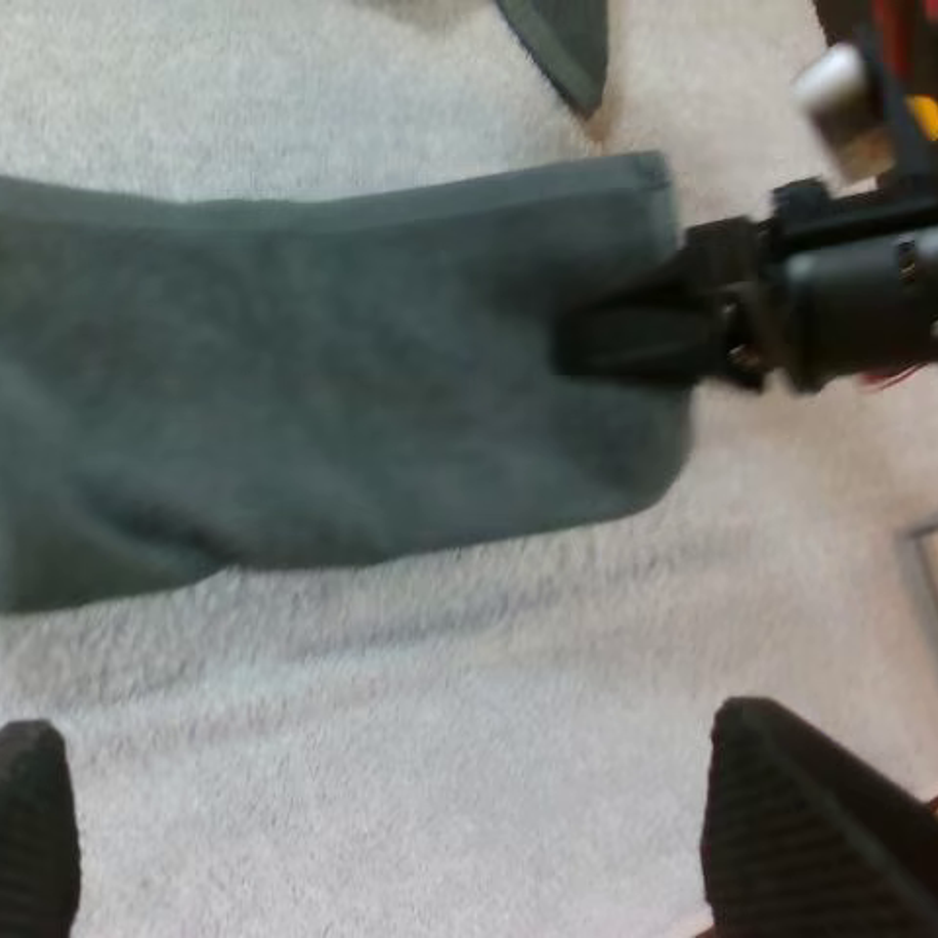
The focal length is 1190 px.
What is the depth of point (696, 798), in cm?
49.4
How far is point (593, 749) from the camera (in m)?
0.472
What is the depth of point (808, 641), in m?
0.550
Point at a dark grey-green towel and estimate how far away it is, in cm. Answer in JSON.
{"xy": [178, 391], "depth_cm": 41.2}
